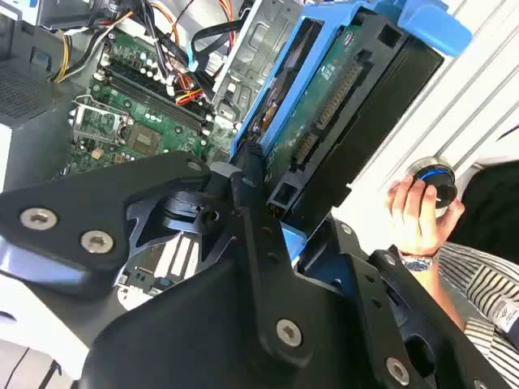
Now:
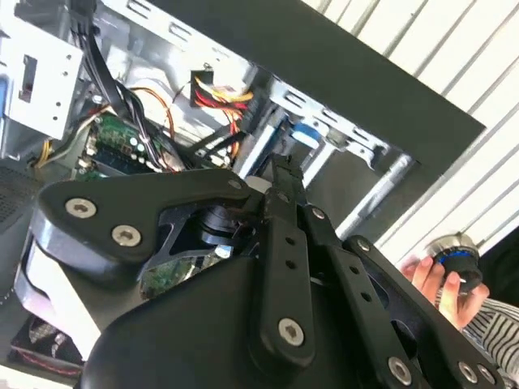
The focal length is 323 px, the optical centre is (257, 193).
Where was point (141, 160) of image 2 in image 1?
[149, 74]
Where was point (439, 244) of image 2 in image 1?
[418, 165]
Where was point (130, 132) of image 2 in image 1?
[140, 49]
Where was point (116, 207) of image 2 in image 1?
on the gripper
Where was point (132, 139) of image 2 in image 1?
[141, 54]
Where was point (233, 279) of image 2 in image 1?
on the gripper
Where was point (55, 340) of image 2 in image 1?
hidden
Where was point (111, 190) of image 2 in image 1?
on the gripper
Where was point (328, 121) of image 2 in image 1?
out of view
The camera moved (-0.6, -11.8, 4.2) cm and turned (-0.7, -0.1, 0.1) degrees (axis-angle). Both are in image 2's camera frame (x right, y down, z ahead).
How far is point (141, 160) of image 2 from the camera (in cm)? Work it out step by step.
Same point in image 1: (149, 74)
Lens distortion: small
Without the rotation = (149, 74) rotated by (0.7, 0.1, -0.1) degrees = (149, 70)
Shift in y = 70 − 160 = -90 px
Pixels from centre = 70 − 193 = -123 px
Depth = (focal length × move down − pixels from centre × move ahead) ÷ shift = (323 × (-11.8) − (-123) × 4.2) ÷ (-90) = (-3811.4 − (-516.6)) ÷ (-90) = -3294.8 ÷ (-90) = 36.6 cm
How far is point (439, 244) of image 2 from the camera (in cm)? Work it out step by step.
Same point in image 1: (418, 165)
Lens distortion: small
Without the rotation = (418, 165) rotated by (0.7, 0.1, -0.1) degrees = (419, 161)
Shift in y = 161 − 244 = -83 px
Pixels from centre = 161 − 193 = -32 px
Depth = (focal length × move down − pixels from centre × move ahead) ÷ shift = (323 × (-11.8) − (-32) × 4.2) ÷ (-83) = (-3811.4 − (-134.4)) ÷ (-83) = -3677 ÷ (-83) = 44.3 cm
